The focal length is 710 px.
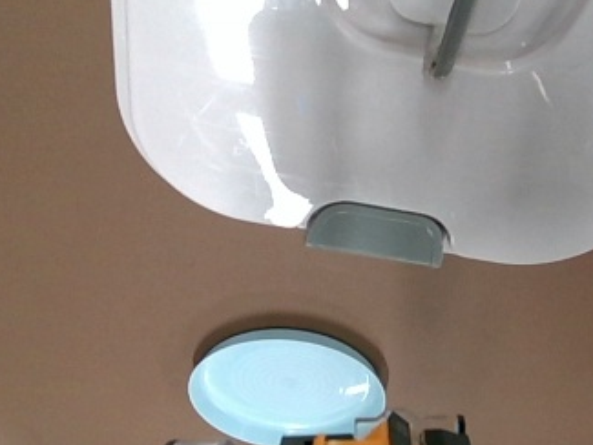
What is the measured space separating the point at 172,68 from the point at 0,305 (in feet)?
1.426

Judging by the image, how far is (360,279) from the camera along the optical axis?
572 mm

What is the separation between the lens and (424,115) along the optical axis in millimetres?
276

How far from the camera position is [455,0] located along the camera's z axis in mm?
231

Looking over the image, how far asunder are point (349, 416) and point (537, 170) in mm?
461

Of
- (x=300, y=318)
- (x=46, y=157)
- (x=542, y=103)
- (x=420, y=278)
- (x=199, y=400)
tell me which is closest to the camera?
(x=542, y=103)

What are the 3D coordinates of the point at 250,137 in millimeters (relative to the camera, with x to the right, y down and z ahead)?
(-18, -34, 293)

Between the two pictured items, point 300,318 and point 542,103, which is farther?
point 300,318

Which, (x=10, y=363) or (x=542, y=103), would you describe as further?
(x=10, y=363)

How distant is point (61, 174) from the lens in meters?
0.523

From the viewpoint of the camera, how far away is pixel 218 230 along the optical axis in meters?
0.547

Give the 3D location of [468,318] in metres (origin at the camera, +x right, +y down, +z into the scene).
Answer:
(0.147, 0.082, 0.592)

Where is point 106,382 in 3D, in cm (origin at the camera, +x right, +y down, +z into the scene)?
(-18.3, 15.6, 70.0)

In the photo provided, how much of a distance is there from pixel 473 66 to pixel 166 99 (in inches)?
4.67

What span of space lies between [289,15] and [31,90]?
27.8 centimetres

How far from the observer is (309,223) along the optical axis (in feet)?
1.051

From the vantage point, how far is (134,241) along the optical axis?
0.564 m

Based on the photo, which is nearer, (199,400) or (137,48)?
(137,48)

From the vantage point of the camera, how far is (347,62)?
0.869ft

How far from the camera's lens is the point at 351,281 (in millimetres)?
573

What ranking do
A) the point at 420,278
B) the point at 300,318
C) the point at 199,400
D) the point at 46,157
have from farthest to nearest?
the point at 199,400 → the point at 300,318 → the point at 420,278 → the point at 46,157

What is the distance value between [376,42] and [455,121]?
45 mm

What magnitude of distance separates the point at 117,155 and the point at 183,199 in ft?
0.183
